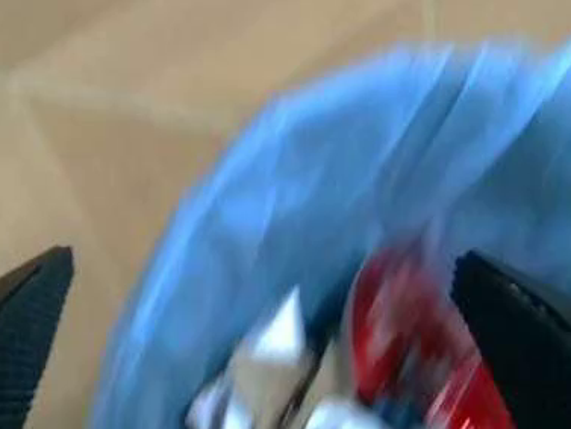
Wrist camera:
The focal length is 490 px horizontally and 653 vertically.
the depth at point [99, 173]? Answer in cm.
43.2 centimetres
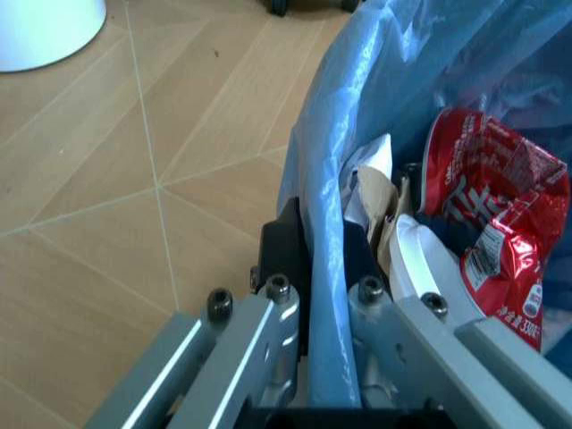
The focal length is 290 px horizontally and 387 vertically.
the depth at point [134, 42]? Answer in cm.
71.4 centimetres
